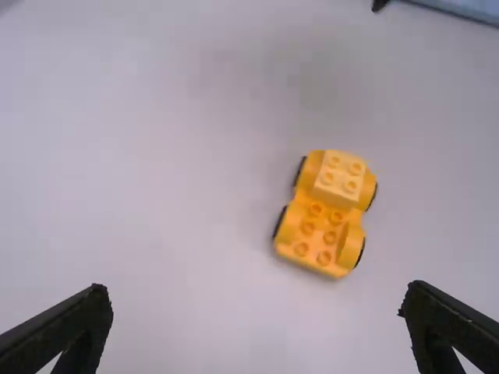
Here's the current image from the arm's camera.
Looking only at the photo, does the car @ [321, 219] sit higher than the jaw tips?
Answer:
Yes.
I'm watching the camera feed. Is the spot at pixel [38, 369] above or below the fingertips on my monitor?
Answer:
Below.
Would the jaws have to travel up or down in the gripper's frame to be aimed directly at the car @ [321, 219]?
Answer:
Down.
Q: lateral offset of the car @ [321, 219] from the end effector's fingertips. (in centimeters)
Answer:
4.5 cm to the right.
